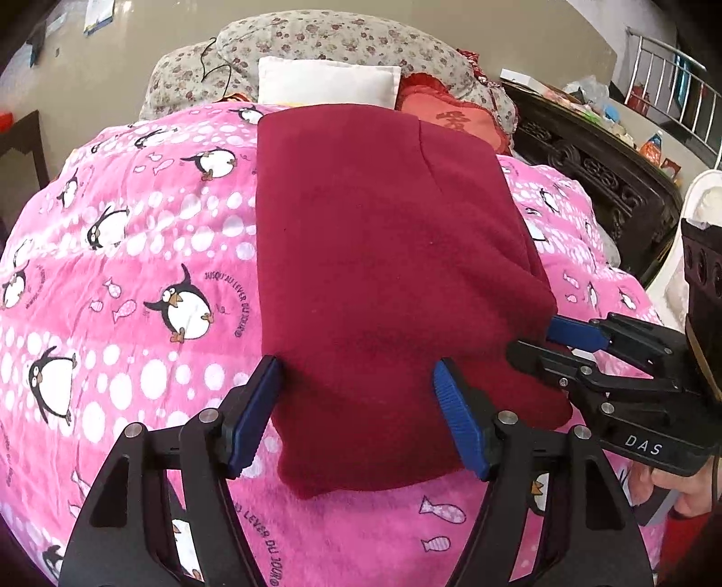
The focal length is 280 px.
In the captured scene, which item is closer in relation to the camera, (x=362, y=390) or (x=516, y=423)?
(x=516, y=423)

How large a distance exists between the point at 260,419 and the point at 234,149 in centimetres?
22.6

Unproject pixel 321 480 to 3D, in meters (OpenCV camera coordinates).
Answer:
(-0.016, 0.085, 0.106)

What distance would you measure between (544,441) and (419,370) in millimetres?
66

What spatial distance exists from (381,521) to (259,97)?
2.778 ft

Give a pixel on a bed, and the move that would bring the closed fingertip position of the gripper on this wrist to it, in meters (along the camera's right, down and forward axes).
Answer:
(136, 270), offset (-0.162, -0.053, 0.026)

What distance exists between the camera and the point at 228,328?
0.506ft

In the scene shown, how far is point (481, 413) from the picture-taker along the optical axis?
7.7 centimetres

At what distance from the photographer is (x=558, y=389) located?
0.397 feet

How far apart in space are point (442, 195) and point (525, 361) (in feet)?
0.351

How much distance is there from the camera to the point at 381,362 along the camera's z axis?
0.392ft

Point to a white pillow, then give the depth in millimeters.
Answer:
(330, 83), 584 millimeters

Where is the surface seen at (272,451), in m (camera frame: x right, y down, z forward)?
(-0.042, 0.078, 0.118)

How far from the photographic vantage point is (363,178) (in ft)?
0.493

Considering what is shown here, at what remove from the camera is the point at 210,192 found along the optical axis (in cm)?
18.6

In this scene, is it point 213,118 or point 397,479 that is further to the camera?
point 213,118

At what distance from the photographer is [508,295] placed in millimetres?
134

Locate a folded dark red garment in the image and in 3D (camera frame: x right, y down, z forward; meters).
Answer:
(384, 270), at (0.013, -0.012, 0.132)

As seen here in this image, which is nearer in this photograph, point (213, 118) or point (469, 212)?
point (469, 212)

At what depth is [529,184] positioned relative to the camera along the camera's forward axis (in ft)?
1.205
